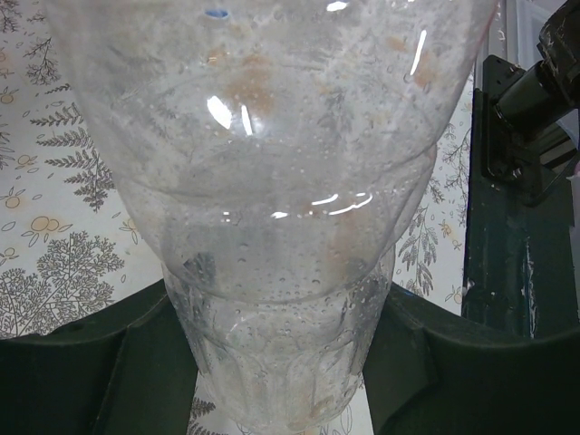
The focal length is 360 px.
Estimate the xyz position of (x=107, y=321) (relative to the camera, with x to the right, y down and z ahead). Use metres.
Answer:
(-0.040, 0.023, 0.080)

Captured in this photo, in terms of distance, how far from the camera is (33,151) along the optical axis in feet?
0.838

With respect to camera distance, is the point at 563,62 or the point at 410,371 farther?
the point at 563,62

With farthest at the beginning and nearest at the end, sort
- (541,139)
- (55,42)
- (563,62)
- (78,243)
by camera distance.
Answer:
(541,139) → (563,62) → (55,42) → (78,243)

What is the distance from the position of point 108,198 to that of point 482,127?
39.5cm

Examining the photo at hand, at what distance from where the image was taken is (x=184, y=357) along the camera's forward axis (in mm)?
112

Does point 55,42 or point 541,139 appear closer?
point 55,42

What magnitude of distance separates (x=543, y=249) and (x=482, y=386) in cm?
37.6

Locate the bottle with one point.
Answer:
[272, 208]

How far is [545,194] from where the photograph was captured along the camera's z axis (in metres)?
0.381

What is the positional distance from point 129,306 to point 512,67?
0.540 m

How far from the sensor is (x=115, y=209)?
0.835 ft

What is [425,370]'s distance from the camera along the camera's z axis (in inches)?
2.82

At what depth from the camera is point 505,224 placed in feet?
1.164

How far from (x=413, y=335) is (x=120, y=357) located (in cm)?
6.1

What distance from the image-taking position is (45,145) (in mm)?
260

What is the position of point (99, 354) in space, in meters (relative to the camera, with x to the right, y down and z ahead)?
(-0.032, 0.023, 0.061)

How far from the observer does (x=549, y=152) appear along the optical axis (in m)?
0.417
